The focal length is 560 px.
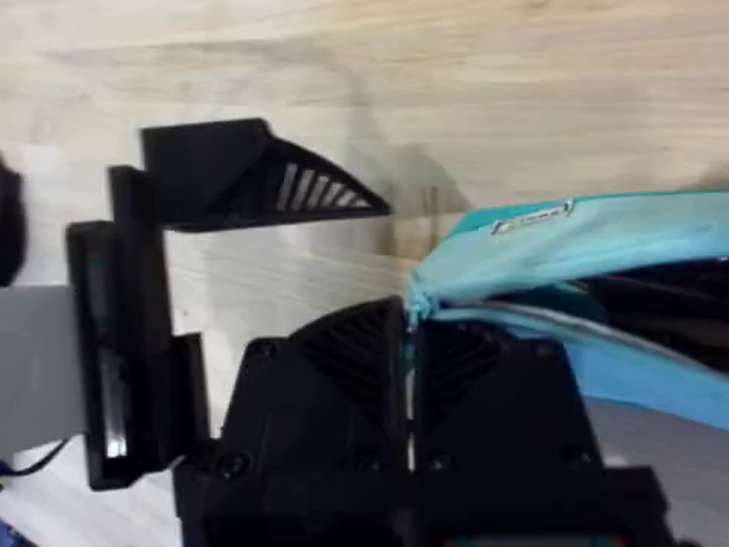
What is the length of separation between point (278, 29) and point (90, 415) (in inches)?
11.48

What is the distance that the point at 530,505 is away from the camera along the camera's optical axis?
0.099 meters

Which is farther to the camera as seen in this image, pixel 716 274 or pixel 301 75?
pixel 301 75

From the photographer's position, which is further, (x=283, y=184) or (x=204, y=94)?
(x=204, y=94)

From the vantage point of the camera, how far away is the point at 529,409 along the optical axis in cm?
12.8

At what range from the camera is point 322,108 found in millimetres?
373

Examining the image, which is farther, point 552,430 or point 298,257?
point 298,257

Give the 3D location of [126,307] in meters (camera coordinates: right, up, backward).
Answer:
(-0.093, -0.013, -0.225)

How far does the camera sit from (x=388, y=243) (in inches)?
13.68

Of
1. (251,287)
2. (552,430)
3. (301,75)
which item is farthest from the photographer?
(251,287)

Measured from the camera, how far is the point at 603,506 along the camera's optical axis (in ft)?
0.321

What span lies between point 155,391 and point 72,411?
0.029 meters

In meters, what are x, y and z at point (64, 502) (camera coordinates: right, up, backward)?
(-0.293, -0.224, -0.568)

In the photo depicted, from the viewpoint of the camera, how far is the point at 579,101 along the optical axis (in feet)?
0.916

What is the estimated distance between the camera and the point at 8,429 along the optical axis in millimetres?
186

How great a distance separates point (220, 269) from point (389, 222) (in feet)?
0.507

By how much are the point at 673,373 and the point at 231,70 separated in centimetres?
36.3

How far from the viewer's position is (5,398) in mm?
187

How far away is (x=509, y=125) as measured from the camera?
300 millimetres

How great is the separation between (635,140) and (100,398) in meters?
0.262

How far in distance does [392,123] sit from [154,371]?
0.203 m

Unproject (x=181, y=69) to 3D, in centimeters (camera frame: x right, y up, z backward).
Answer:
(-14.6, 16.4, -45.2)

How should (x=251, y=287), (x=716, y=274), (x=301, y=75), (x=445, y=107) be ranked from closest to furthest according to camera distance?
(x=716, y=274) < (x=445, y=107) < (x=301, y=75) < (x=251, y=287)
